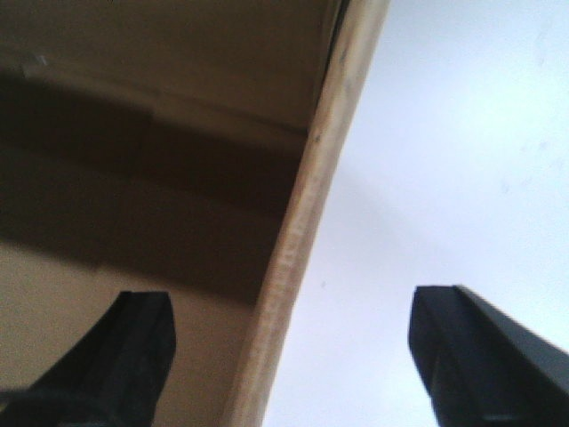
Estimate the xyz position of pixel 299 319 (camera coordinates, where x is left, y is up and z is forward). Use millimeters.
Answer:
(-13, -93, 331)

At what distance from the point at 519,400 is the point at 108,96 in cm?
39.3

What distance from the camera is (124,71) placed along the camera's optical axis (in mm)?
363

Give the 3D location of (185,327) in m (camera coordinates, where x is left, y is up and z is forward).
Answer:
(0.074, -0.100, 0.335)

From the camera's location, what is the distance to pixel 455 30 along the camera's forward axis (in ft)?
1.263

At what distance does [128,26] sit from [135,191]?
0.138 metres

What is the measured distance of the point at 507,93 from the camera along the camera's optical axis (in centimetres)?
37.3

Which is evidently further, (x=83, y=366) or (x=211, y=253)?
(x=211, y=253)

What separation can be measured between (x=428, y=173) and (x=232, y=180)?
0.541 feet

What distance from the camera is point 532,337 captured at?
0.286 ft

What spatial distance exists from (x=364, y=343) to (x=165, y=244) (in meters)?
0.175

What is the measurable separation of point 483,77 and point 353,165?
139mm

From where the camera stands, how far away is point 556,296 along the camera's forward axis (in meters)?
0.334

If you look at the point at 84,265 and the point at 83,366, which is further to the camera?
the point at 84,265

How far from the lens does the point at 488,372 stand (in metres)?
0.083

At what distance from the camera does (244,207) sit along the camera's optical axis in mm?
367

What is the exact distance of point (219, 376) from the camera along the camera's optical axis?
0.328 m

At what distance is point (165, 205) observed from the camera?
36.5cm

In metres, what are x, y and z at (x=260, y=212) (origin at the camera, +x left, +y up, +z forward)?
(0.019, -0.012, 0.367)

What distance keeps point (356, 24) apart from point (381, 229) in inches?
9.27
